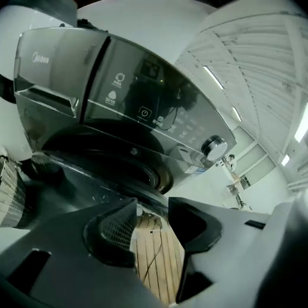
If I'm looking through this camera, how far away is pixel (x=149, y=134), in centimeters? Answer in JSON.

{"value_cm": 15.9}

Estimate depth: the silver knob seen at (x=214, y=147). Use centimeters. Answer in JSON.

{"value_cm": 19.1}

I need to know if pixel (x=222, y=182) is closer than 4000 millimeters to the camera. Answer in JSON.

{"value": true}

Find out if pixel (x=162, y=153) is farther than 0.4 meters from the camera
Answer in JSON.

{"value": false}

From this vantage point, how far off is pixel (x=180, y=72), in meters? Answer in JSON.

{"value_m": 0.094}

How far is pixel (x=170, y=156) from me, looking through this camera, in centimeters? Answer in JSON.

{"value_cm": 20.9}

